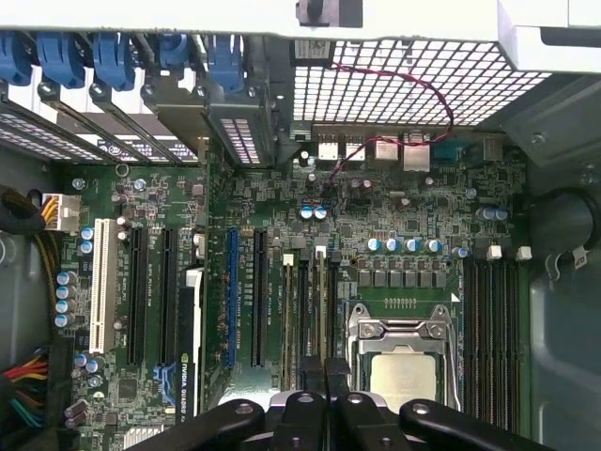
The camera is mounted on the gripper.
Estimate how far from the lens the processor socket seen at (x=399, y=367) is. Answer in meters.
0.245

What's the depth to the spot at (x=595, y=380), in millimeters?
204

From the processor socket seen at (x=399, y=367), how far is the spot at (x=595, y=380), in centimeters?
10.6

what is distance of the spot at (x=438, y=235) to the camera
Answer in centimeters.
25.8

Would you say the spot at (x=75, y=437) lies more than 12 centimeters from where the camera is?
Yep.

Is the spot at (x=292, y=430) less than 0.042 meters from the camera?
Nope.

